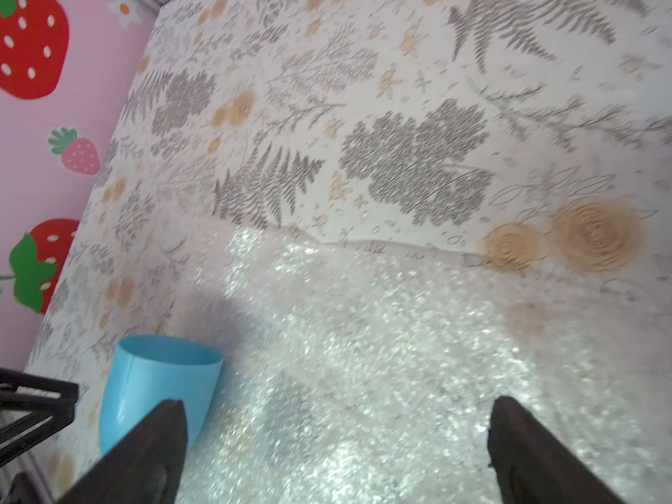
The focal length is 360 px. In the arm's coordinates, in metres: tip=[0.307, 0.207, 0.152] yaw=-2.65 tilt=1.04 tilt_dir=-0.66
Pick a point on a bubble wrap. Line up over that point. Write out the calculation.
Bubble wrap: pixel (375, 342)
Where the gripper would land: (480, 412)
Gap right in the picture ≈ -0.063 m
Gap up in the picture ≈ 0.038 m
Picture right, in the arm's axes = (cos(yaw), sin(yaw)) = (cos(-2.65), sin(-2.65)) = (-0.882, -0.472)
Picture up, in the arm's axes = (-sin(yaw), cos(yaw)) = (0.472, -0.882)
Move = gap right × picture right + gap up × picture up = -0.063 × (-0.882, -0.472) + 0.038 × (0.472, -0.882) = (0.074, -0.004) m
New position = tip + move = (0.307, 0.207) + (0.074, -0.004) = (0.381, 0.203) m
Distance to move = √(0.074² + (-0.004)²) = 0.074 m
Lined up already (within 0.02 m)? 0.074 ≥ 0.02, so no
